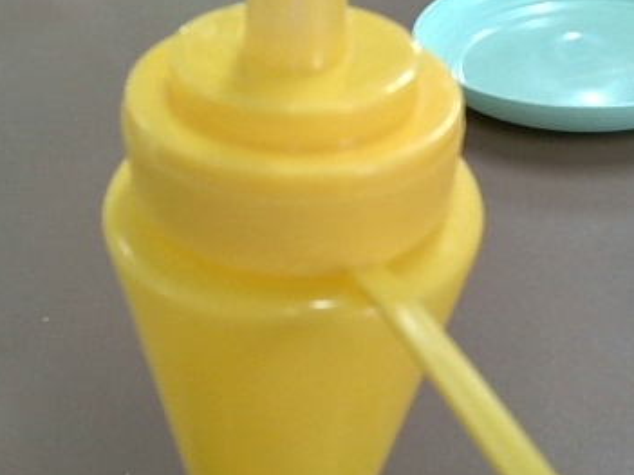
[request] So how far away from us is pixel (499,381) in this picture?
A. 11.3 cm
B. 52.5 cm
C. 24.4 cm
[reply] C.
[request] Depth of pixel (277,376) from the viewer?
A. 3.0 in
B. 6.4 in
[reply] A.
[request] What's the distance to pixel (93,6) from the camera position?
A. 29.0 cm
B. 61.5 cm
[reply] B.
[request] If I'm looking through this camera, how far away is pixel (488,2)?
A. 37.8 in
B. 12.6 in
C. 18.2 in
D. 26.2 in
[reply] C.
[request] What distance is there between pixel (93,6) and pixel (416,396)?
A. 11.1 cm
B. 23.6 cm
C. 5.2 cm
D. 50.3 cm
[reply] D.
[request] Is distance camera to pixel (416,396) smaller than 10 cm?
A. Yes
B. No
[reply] B.
